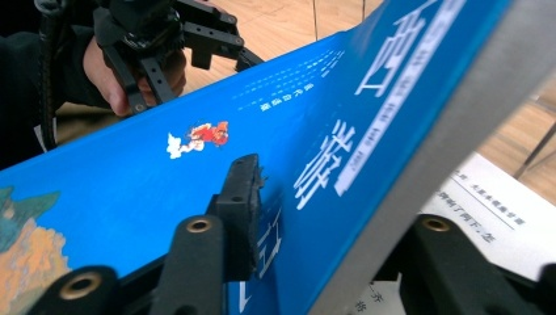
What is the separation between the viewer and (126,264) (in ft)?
0.387

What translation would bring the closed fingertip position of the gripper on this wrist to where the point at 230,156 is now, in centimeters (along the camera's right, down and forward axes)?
(-3.3, -0.9, 3.5)

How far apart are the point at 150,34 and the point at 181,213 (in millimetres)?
140

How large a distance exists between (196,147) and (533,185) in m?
0.235

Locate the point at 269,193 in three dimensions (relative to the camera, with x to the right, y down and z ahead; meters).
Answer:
(-0.003, 0.015, 0.118)

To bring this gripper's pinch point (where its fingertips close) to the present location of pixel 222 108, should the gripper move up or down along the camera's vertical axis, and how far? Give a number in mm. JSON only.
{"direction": "up", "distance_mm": 38}

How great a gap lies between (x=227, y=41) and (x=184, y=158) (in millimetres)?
134

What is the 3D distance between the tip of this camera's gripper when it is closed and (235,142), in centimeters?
5.3

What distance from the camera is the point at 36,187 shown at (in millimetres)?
150

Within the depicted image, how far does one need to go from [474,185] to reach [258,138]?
17.1cm

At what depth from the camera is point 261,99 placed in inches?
6.58

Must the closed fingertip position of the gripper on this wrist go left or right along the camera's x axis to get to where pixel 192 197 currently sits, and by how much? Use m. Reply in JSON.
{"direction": "left", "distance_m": 0.050}

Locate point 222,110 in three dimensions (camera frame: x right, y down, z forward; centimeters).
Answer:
(-3.2, -2.8, 16.5)

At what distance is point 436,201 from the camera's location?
8.24 inches

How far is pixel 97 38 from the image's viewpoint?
0.197m

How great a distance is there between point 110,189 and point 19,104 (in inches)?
10.17

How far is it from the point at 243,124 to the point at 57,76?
0.789 feet

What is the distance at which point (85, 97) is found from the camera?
28.4cm

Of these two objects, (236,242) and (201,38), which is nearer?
(236,242)

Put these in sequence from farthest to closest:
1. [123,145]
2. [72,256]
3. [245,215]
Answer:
[123,145]
[72,256]
[245,215]

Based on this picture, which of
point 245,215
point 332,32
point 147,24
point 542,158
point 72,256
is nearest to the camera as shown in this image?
point 245,215

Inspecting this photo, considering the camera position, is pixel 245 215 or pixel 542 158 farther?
pixel 542 158

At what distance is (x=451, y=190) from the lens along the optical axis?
21.3cm

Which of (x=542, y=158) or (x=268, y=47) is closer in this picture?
(x=542, y=158)

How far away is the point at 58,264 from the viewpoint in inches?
4.96

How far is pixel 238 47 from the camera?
0.807 feet

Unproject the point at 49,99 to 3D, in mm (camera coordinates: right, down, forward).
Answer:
(-233, -61, 289)
